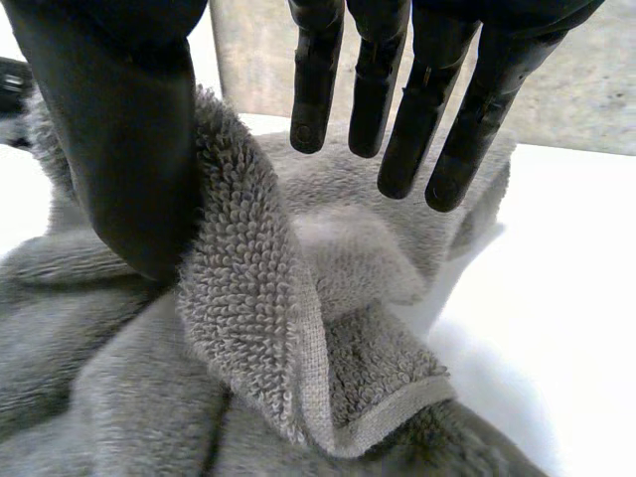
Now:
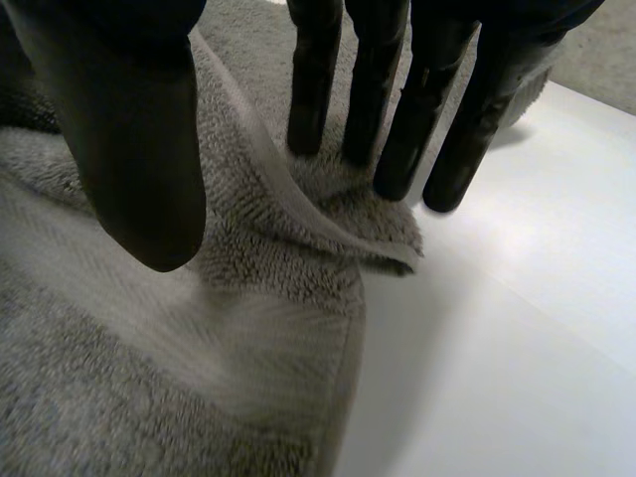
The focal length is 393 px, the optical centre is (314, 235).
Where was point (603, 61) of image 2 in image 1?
[558, 114]
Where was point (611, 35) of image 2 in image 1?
[555, 91]
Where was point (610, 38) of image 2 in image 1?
[556, 94]
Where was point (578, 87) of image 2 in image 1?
[546, 142]
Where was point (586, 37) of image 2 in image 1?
[533, 98]
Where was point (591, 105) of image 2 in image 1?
[565, 157]
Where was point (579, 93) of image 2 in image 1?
[549, 147]
